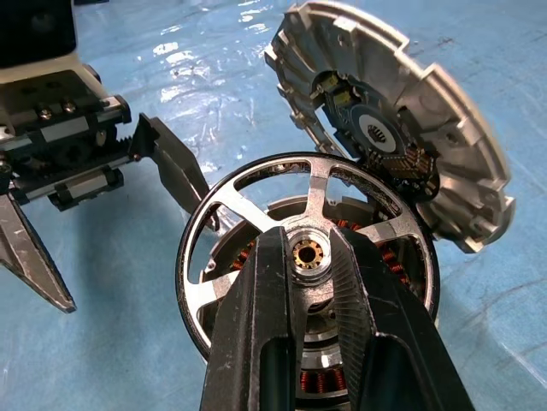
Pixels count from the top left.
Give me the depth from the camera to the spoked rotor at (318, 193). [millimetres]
It's about 111 millimetres away.
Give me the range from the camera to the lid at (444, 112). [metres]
0.085 metres or so.
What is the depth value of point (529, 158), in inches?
It's about 7.9 inches away.
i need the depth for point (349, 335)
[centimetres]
I'd estimate 7.3 centimetres.
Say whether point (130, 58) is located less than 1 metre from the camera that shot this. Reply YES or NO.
YES
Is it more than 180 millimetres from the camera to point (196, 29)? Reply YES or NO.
YES
